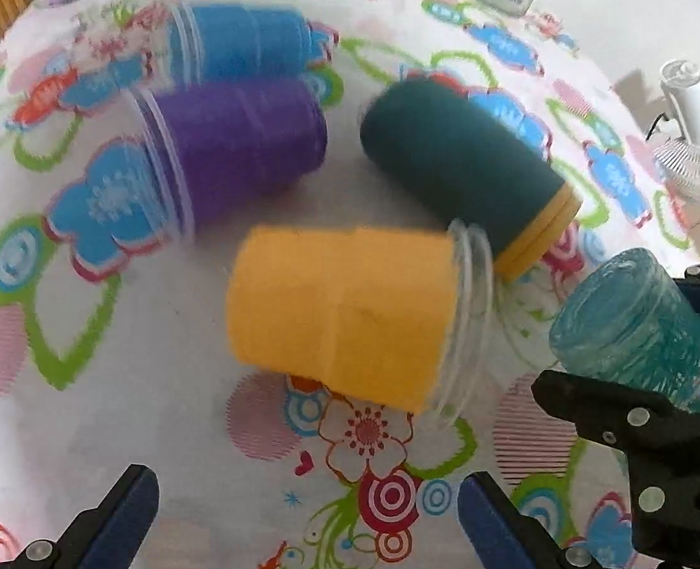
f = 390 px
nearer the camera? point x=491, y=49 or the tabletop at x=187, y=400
The tabletop at x=187, y=400
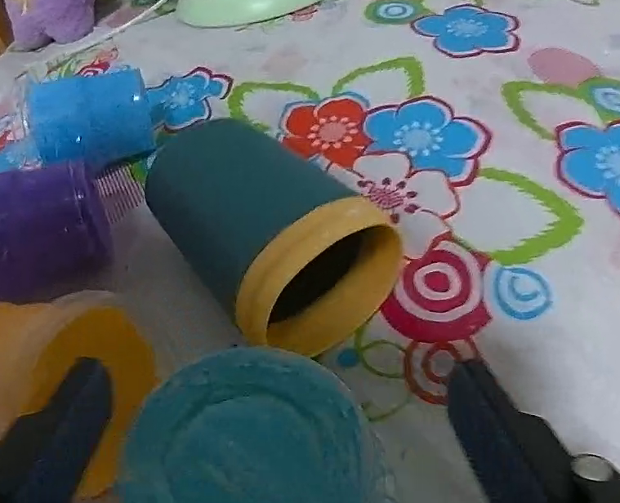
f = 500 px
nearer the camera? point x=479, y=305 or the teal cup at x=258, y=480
The teal cup at x=258, y=480
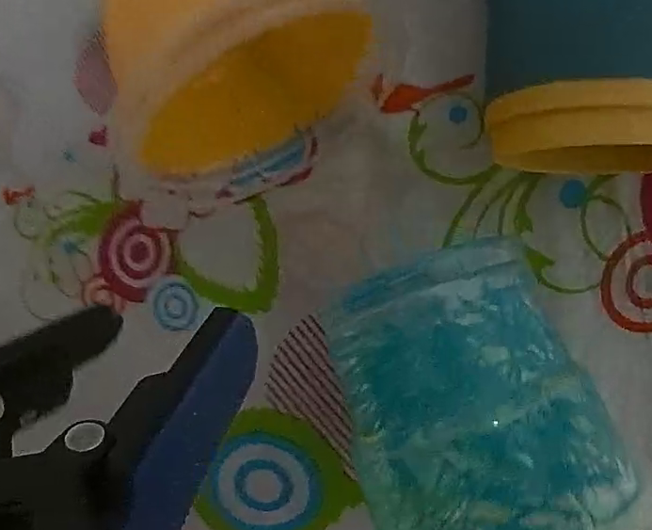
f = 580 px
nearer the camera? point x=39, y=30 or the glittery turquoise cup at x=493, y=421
The glittery turquoise cup at x=493, y=421
